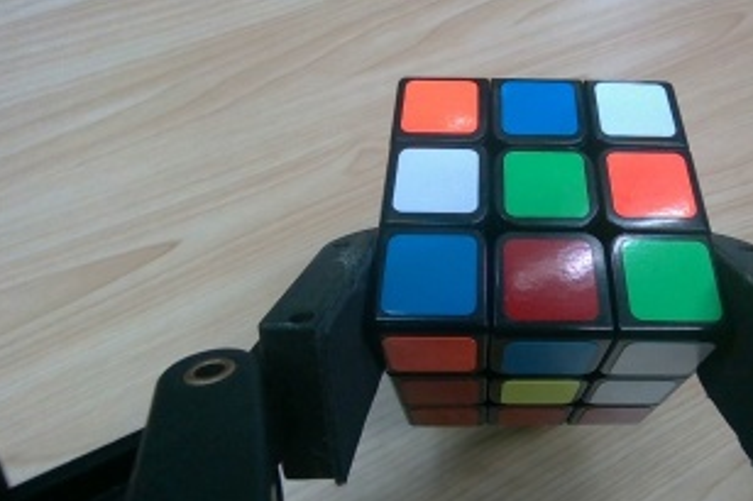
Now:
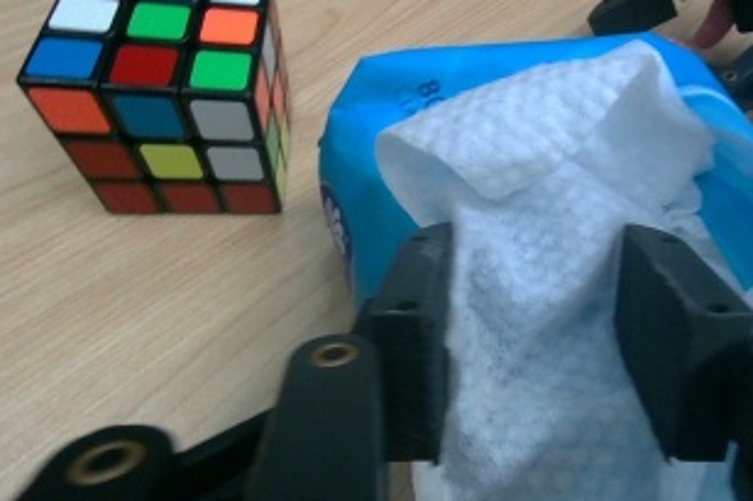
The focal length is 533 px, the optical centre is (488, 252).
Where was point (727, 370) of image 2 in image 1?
on the gripper
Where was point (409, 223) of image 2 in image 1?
out of view
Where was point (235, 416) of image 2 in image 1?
out of view
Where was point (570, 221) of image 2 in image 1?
out of view
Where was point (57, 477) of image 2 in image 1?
on the gripper
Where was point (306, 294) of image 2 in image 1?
out of view
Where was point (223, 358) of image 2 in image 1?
out of view
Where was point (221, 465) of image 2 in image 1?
on the gripper
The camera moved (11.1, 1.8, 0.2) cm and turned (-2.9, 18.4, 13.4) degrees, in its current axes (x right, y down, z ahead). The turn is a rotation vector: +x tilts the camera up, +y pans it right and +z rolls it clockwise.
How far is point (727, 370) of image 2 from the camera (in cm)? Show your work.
Match in image 1: it moves with the camera, so can't triangulate
Depth ~ 7.5 cm
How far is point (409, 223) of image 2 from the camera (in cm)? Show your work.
Match in image 1: out of view, so can't triangulate
Depth ~ 10.5 cm
